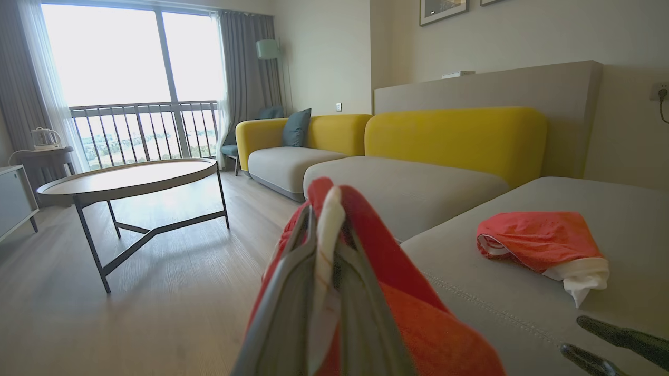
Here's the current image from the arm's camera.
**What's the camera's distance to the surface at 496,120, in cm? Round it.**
That's 122 cm.

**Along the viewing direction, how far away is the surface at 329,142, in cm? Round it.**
Somewhere near 235 cm.

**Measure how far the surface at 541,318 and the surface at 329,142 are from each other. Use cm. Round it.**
Roughly 207 cm.

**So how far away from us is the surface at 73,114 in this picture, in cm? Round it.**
256 cm or so.

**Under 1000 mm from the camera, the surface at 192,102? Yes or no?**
No

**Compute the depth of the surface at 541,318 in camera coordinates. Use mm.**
Somewhere near 410 mm.

